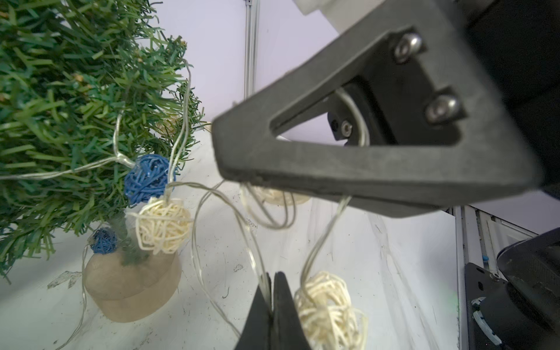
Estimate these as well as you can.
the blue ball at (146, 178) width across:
0.025 m
